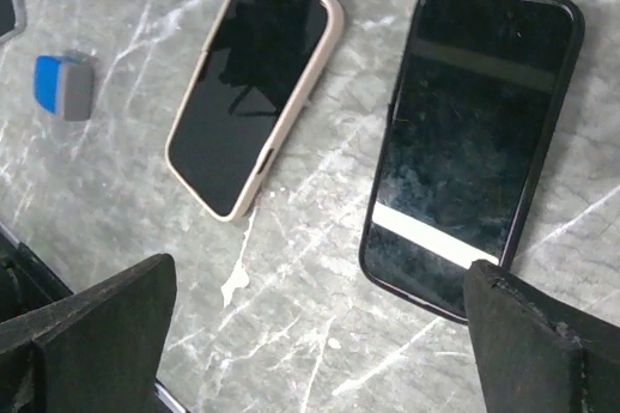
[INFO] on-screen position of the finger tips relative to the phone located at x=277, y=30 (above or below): below
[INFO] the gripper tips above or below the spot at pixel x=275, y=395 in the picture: above
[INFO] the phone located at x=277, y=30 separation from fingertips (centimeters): 18
